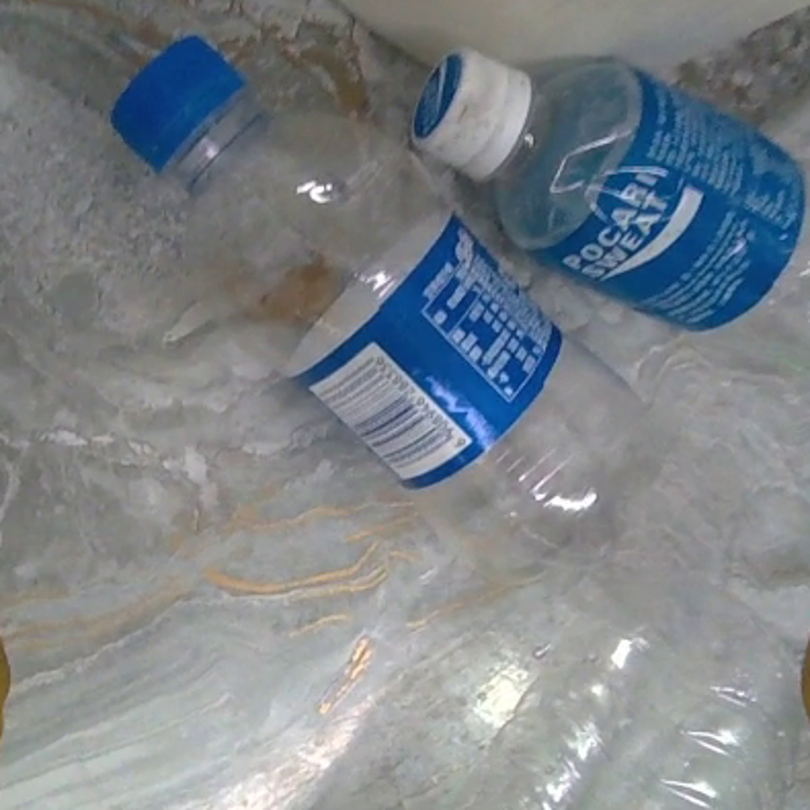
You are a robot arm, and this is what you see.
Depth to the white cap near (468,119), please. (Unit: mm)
210 mm
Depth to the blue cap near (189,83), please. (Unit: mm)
177 mm
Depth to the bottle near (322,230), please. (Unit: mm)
186 mm
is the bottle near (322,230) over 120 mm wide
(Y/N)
N
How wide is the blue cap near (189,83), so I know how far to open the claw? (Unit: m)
0.018 m
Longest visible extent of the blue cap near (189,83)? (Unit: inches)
1.1 in
